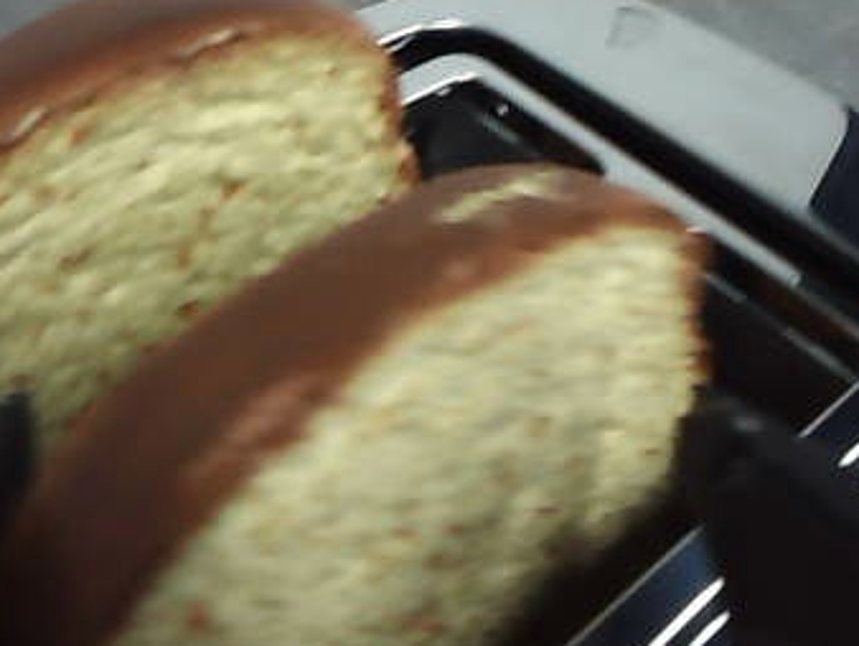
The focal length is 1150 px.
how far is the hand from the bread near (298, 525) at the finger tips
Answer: I estimate 31 mm.
